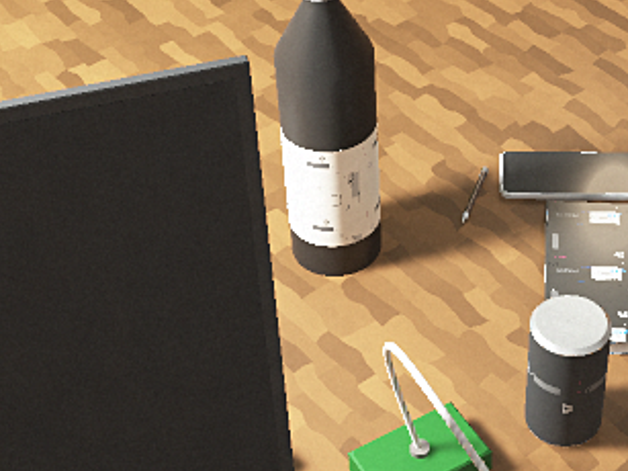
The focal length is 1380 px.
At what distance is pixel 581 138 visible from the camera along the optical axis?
1457mm

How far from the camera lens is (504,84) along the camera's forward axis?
153.2cm

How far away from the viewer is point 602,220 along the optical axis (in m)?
1.339

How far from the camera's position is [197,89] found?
0.738m

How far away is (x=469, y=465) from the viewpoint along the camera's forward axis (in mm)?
1132

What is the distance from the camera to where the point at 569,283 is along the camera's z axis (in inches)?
50.37

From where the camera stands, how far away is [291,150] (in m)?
1.243

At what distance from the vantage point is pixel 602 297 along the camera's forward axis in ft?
4.144
